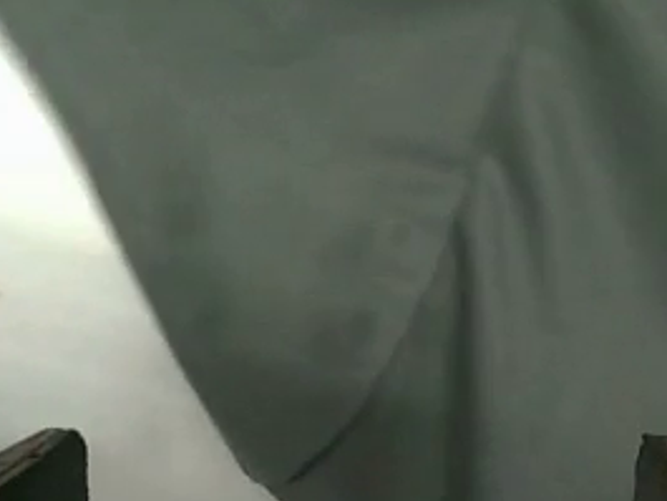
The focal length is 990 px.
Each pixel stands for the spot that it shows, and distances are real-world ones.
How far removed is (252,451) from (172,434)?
0.063 feet

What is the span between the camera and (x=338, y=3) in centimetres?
22.4

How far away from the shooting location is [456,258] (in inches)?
9.08

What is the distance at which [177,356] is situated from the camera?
0.229 metres

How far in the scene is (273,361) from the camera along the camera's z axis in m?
0.230

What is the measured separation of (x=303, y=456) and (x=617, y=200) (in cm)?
9.6

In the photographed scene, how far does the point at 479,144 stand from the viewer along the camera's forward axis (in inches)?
8.99

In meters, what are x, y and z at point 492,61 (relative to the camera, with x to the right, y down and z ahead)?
(0.036, -0.042, 0.227)

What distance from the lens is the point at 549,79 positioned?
228 mm

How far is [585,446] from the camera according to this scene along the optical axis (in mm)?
238

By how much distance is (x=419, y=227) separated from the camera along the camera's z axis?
0.229m

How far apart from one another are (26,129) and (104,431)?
7.0cm

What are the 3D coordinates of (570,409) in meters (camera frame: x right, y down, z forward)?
(0.058, 0.039, 0.236)

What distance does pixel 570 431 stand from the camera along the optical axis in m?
0.237

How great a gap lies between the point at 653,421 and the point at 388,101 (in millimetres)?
101

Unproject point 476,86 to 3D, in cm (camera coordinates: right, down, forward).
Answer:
(3.3, -3.7, 22.7)

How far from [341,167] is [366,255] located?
2.1 cm

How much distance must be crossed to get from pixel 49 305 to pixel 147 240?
2.7 cm
